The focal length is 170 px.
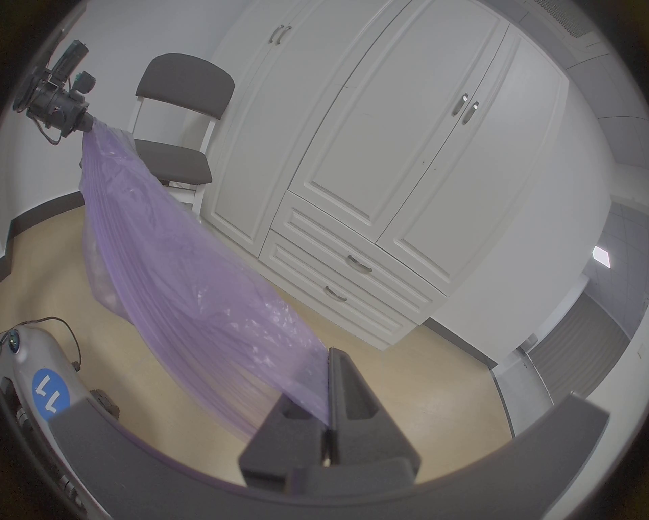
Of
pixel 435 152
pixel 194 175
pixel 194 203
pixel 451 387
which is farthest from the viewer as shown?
pixel 451 387

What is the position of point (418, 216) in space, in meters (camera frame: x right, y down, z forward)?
(0.332, -0.156, 0.567)

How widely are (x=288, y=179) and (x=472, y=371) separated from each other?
2000mm

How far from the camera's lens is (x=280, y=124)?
1.833 feet

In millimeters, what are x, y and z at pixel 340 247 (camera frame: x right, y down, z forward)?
(62, -51, 681)

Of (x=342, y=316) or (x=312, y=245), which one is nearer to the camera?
(x=312, y=245)

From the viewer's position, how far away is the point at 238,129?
23.61 inches

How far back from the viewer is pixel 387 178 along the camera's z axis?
1.802ft

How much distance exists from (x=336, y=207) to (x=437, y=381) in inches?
46.20

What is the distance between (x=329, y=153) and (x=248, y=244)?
1.778 ft

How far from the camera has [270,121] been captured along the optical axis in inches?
22.09

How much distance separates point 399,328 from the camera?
75.3 cm

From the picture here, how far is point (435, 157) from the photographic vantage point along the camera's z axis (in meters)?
0.477

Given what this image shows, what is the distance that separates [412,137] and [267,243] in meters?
0.708

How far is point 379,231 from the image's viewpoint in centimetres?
62.5

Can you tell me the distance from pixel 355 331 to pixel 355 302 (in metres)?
0.190

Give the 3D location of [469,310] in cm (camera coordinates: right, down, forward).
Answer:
(120.0, 41.4, 118.1)

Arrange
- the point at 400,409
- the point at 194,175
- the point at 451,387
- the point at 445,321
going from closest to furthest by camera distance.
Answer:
the point at 194,175 → the point at 400,409 → the point at 451,387 → the point at 445,321

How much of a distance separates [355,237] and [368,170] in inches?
9.71

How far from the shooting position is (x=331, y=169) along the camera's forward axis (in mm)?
585

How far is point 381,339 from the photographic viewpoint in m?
0.812

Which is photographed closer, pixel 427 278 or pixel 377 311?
pixel 427 278

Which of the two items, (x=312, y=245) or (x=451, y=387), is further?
(x=451, y=387)
